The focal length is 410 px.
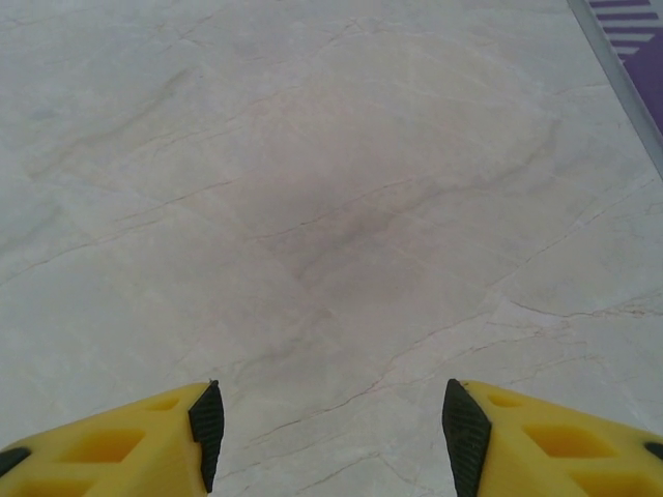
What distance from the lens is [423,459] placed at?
17.8 cm

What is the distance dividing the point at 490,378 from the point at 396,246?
0.249 ft

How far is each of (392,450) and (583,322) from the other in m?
0.114

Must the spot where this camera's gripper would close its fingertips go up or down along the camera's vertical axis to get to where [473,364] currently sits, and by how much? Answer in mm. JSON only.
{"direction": "down", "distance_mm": 19}

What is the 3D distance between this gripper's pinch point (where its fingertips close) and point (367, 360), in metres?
0.097

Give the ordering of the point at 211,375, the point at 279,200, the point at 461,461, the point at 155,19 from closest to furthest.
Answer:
the point at 461,461, the point at 211,375, the point at 279,200, the point at 155,19

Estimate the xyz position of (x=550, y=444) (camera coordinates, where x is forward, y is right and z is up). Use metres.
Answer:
(0.069, 0.038, -0.033)

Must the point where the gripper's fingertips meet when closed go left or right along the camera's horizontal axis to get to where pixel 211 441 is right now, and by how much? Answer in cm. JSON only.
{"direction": "left", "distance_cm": 2.6}

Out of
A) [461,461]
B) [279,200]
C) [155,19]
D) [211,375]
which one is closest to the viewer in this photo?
[461,461]

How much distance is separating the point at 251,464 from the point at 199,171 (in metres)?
0.139

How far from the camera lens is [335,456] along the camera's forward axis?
0.574 ft

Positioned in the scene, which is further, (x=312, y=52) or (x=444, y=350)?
(x=312, y=52)

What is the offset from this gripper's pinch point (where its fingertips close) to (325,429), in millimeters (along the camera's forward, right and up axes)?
(85, -2, -43)

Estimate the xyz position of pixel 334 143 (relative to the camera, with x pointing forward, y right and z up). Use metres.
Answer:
(0.215, 0.004, 0.056)

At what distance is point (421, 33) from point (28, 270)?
0.243m

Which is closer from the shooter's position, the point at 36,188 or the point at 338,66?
the point at 36,188

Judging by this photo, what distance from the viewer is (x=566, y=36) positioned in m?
0.248

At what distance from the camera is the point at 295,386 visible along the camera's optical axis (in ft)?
0.595

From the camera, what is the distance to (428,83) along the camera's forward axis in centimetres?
23.1

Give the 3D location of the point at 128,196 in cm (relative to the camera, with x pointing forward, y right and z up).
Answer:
(19.8, -9.7, 2.6)

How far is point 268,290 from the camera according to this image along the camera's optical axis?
0.192 meters

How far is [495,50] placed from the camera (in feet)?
0.792

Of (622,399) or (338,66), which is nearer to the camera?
(622,399)

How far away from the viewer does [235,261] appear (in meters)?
0.194

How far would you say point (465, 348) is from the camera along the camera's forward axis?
19.2 centimetres

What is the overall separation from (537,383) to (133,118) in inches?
9.44

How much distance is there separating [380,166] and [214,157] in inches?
3.38
